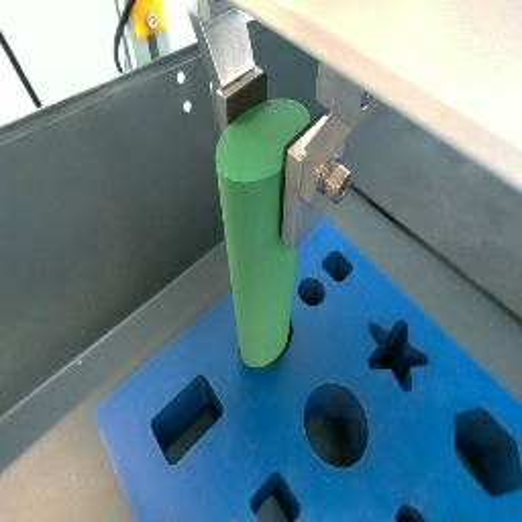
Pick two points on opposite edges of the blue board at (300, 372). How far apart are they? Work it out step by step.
Actual size ≈ 25.3 cm
Edges: (137, 372), (484, 372)
Size in pixels = 484 - 137 = 347 px
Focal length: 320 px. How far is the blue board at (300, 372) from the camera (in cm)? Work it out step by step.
Distance = focal length · actual size / size in pixels = 320 · 25.3 / 347 = 23.3 cm
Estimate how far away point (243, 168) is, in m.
0.117
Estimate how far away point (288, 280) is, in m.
0.171
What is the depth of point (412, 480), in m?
0.195
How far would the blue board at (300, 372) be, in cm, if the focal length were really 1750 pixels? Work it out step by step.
Distance = focal length · actual size / size in pixels = 1750 · 25.3 / 347 = 127.6 cm
